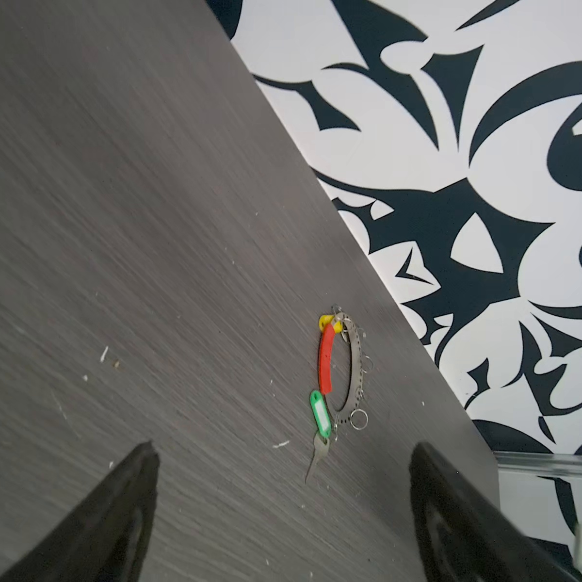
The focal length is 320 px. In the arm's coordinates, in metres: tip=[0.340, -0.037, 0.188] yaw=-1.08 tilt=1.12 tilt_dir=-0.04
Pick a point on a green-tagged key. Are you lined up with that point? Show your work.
Green-tagged key: pixel (318, 405)
Spot straight below the gripper: (73, 451)
Offset right in the picture ≈ 0.243 m
Offset up in the picture ≈ 0.038 m
Picture right, in the arm's axes = (cos(yaw), sin(yaw)) = (cos(-1.08), sin(-1.08)) = (0.471, -0.882)
Picture up, in the arm's axes = (-sin(yaw), cos(yaw)) = (0.882, 0.471)
Move = offset right × picture right + offset up × picture up = 0.243 × (0.471, -0.882) + 0.038 × (0.882, 0.471) = (0.148, -0.196) m
Goal = tip + move = (0.340, -0.037) + (0.148, -0.196) = (0.488, -0.233) m
Distance to move = √(0.148² + (-0.196)²) = 0.246 m
Lined up (within 0.02 m)? 0.246 ≥ 0.02, so no
